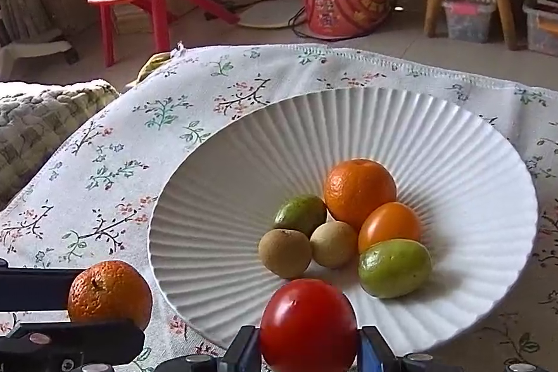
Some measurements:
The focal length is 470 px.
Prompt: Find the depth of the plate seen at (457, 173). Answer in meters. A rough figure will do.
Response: Somewhere near 0.26 meters.

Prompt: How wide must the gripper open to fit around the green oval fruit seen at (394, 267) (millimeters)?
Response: My estimate is 34 millimeters.

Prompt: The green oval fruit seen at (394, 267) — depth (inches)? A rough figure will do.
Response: Its depth is about 8 inches.

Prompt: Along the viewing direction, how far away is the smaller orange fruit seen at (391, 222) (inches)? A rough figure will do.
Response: Depth: 9 inches.

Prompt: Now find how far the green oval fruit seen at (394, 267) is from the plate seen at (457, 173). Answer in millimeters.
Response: 90 millimeters

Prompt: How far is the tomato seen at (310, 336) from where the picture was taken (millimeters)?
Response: Somewhere near 130 millimeters.

